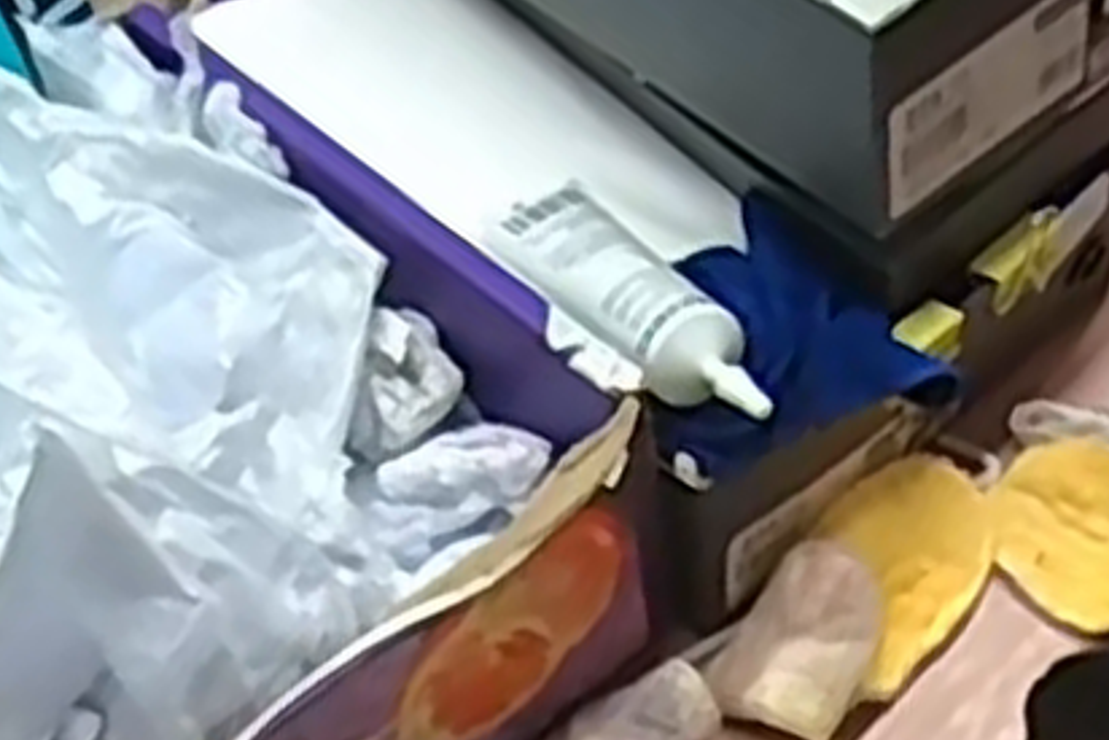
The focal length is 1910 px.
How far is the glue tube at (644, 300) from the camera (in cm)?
69.2
